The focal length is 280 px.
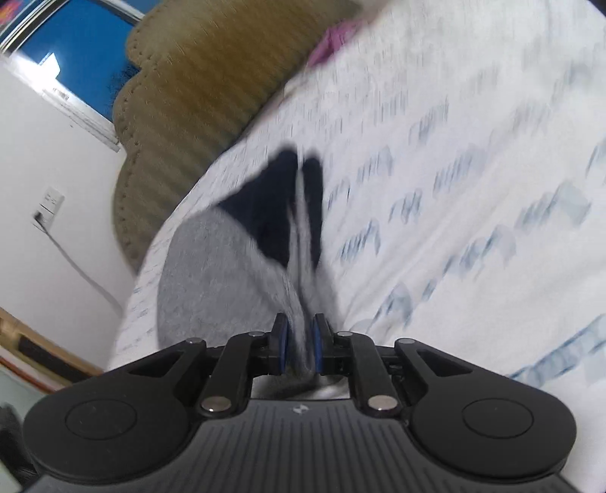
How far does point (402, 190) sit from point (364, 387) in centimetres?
15.4

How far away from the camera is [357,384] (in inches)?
2.52

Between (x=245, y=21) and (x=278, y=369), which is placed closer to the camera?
(x=278, y=369)

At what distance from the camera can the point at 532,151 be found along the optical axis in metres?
0.113

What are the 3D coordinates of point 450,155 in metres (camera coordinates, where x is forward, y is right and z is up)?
(0.162, 0.100, 0.065)

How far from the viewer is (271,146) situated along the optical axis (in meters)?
0.479

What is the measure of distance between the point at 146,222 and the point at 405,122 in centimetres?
104.9

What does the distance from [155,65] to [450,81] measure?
1.215 meters

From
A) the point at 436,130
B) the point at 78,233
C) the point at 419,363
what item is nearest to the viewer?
the point at 419,363

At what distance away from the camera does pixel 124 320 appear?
64.4 centimetres

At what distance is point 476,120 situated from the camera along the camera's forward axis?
0.511 ft

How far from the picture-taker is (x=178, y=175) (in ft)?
3.419

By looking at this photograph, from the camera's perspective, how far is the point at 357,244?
0.190m

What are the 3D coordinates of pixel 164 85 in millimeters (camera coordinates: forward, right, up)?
(940, -571, 704)

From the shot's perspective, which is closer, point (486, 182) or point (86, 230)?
point (486, 182)

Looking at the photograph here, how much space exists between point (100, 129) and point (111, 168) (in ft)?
0.630

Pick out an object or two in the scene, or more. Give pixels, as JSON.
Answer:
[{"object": "garment", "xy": [227, 281]}, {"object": "cable", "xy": [66, 255]}]

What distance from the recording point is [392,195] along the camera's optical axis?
0.189m
